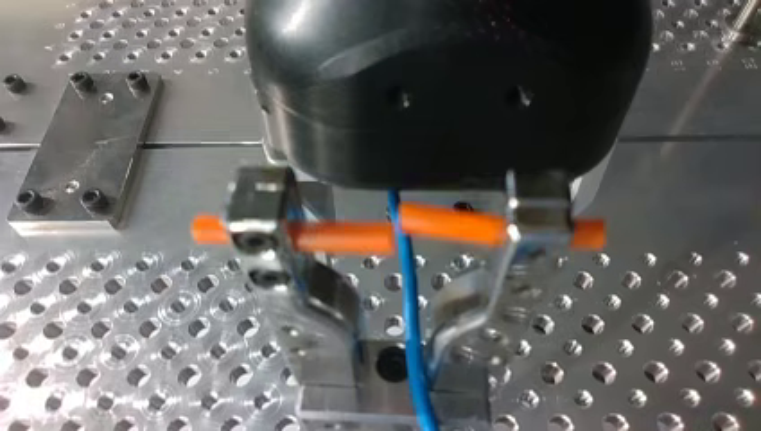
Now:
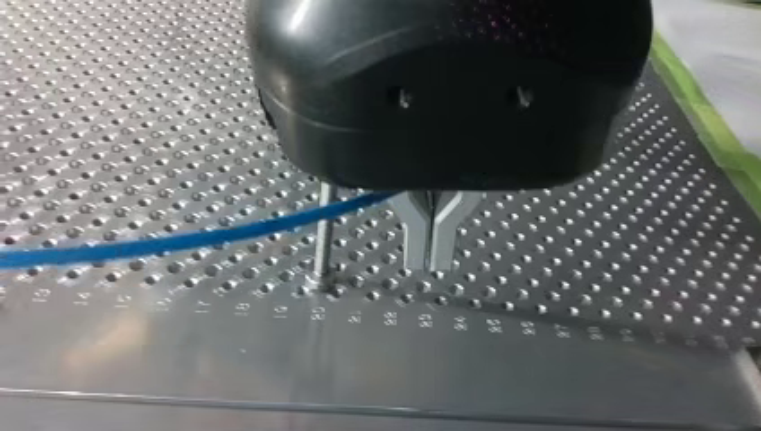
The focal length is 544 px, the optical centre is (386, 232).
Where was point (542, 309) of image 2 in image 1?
out of view
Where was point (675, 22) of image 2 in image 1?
out of view
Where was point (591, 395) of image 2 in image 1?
out of view
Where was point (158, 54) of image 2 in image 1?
out of view
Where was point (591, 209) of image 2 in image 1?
out of view
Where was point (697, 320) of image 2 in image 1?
out of view
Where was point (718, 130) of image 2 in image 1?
out of view
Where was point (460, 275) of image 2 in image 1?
out of view
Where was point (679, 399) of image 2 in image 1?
out of view
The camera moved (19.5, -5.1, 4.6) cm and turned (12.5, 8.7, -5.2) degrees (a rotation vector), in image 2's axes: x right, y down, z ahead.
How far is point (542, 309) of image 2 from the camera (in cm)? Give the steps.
Same point in image 1: out of view, so can't triangulate
Depth by eye ≈ 32.4 cm
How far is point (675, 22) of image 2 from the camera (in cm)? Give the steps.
Same point in image 1: out of view, so can't triangulate
Depth by eye ≈ 71.3 cm
